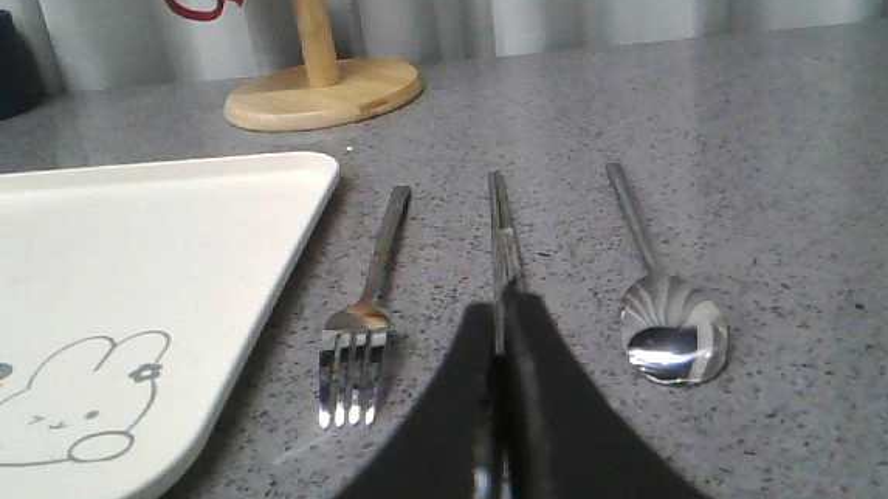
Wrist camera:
- A hand reaching in from which edge of the photo is less likely to knock the slim handle at [614, 171], left or right?
- left
- Scanning sideways across the image, starting from which edge, right or left, would the slim handle at [614, 171] turn up later?
- left
